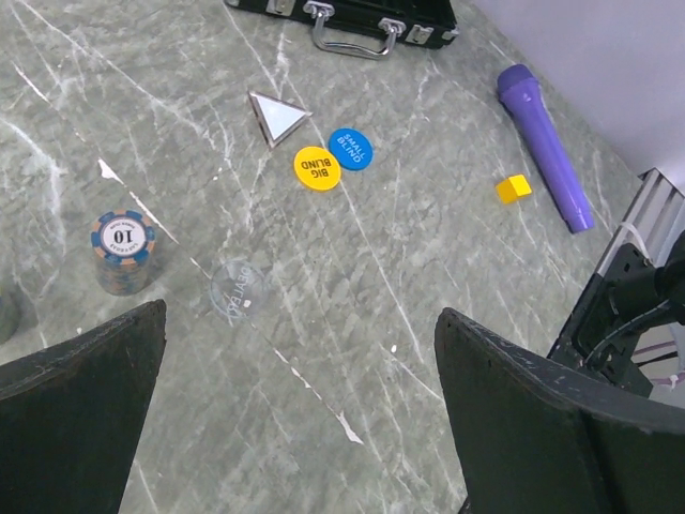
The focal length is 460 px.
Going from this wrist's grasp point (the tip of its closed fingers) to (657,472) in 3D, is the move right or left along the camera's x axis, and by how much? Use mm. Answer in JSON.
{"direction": "right", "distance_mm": 52}

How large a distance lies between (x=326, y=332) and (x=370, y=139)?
0.229m

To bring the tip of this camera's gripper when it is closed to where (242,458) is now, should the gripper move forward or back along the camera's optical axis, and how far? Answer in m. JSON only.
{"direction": "forward", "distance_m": 0.194}

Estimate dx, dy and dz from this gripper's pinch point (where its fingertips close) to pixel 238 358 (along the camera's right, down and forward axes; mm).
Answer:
(-70, 63, 221)

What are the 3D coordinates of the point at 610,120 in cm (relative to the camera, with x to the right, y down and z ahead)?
(41.0, -20.9, 72.7)

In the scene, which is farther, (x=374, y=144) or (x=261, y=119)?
(x=374, y=144)

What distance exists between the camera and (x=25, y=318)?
0.316 metres

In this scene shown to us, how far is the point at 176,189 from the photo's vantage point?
400 millimetres

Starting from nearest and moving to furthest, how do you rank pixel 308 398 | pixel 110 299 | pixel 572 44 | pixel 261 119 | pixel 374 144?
pixel 110 299 → pixel 308 398 → pixel 261 119 → pixel 374 144 → pixel 572 44

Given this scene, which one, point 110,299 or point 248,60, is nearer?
point 110,299

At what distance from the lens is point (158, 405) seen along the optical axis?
0.332m

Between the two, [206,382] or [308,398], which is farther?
[308,398]

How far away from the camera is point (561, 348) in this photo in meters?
0.518

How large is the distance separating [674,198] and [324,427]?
2.203 feet

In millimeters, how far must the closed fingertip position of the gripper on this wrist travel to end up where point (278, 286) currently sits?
262

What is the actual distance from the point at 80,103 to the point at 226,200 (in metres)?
0.152

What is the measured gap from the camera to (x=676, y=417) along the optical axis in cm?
6.8

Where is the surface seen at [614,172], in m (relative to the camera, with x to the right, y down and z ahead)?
(0.397, -0.123, 0.693)

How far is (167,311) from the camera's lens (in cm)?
35.9

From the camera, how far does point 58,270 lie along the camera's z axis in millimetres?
336

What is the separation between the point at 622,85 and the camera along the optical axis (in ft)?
2.253

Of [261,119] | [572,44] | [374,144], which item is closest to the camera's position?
[261,119]

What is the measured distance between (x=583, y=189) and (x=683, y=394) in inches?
11.05

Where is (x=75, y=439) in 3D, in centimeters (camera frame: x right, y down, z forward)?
(-5.4, 3.7, 9.0)

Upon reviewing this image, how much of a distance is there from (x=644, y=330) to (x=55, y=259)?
0.615 metres

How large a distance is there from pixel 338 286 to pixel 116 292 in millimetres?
191

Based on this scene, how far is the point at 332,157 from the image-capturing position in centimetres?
47.9
